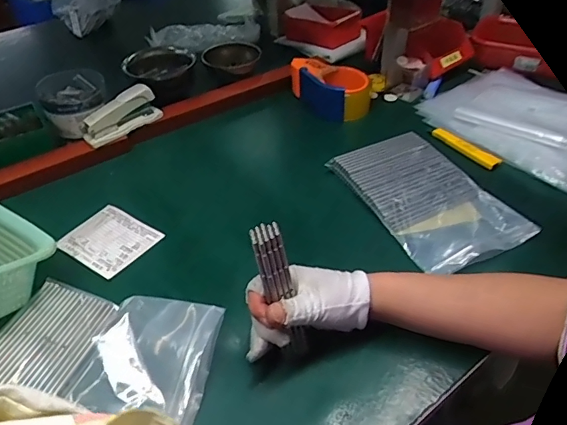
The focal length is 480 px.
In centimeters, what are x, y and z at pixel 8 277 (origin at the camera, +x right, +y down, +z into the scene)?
(-27.5, 6.5, 47.6)

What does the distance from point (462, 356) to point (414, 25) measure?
501mm

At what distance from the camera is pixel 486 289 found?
1.441 ft

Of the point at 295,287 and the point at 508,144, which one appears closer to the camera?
the point at 295,287

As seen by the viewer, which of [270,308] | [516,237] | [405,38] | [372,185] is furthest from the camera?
[405,38]

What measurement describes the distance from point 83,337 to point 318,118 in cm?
51.6

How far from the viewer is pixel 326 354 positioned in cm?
46.6

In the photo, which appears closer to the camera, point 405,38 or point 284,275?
point 284,275

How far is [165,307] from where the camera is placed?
475 millimetres

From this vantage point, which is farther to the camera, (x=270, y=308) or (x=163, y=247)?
(x=163, y=247)

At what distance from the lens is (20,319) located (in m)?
0.502

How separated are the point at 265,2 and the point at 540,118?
628 mm

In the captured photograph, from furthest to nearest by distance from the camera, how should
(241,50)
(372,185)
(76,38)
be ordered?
(76,38), (241,50), (372,185)

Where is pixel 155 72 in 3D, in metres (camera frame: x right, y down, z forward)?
(-0.230, -0.253, 0.860)

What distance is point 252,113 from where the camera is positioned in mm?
823

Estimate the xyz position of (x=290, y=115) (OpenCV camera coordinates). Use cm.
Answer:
(1.2, -16.9, 83.3)

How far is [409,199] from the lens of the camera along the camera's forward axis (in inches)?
23.98

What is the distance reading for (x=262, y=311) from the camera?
428 mm

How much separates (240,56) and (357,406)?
2.258ft

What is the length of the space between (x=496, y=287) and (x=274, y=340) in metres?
0.210

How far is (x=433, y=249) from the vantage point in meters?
0.544

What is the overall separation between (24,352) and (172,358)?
0.513 feet

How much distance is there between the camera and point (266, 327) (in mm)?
431
